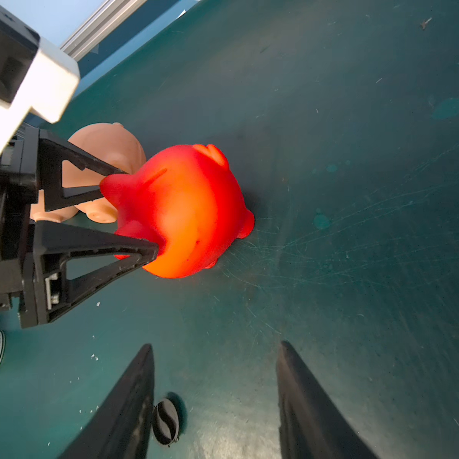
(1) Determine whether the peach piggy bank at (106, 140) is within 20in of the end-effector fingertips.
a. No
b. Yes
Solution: b
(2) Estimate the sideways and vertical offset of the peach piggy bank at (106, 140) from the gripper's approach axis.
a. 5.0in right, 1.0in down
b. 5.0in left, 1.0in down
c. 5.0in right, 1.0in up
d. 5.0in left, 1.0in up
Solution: d
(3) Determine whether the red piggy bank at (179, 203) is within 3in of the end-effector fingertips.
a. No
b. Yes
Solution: a
